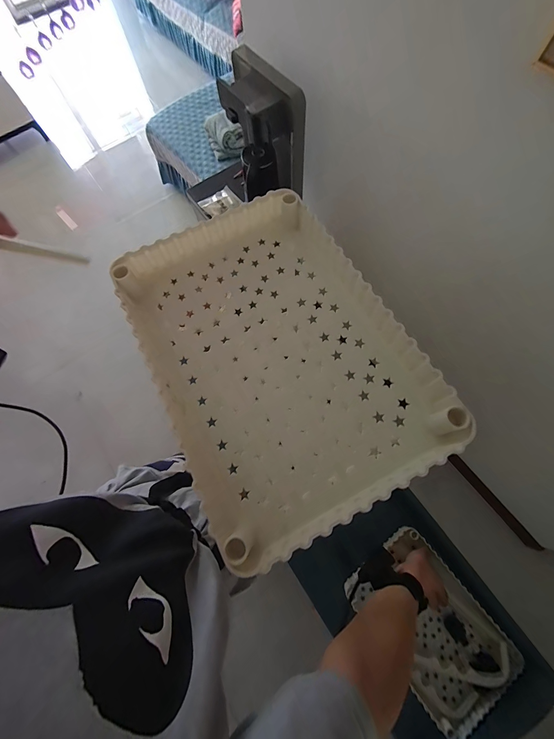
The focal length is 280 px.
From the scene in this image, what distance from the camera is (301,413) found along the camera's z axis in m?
0.24

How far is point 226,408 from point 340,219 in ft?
3.12

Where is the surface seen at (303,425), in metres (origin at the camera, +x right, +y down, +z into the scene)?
(0.022, 0.047, 0.236)

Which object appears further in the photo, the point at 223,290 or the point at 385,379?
the point at 223,290

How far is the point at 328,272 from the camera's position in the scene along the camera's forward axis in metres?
0.28

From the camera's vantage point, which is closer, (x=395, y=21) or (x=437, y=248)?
(x=395, y=21)

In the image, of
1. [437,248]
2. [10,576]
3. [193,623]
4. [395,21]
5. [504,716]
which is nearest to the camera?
[10,576]

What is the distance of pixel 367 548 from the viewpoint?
1.793 feet

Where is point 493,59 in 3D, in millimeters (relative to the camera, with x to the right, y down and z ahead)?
(481, -689, 626)

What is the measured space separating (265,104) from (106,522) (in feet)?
3.45

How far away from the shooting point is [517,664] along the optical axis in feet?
1.74

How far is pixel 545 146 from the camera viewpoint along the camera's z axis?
0.67 meters

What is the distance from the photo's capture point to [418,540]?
0.60 m

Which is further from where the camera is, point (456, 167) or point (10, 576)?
point (456, 167)

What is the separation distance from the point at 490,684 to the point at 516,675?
51 millimetres

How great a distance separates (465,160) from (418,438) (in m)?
0.90

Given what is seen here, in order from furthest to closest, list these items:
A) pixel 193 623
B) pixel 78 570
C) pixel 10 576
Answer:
1. pixel 193 623
2. pixel 78 570
3. pixel 10 576

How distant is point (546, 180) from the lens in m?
0.69

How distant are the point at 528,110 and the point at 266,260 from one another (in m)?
0.84

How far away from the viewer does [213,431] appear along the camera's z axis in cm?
24.0

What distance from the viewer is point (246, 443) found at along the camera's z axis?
9.30 inches

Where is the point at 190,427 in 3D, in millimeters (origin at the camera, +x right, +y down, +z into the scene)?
(-74, 49, 240)

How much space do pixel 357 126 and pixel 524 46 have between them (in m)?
0.36
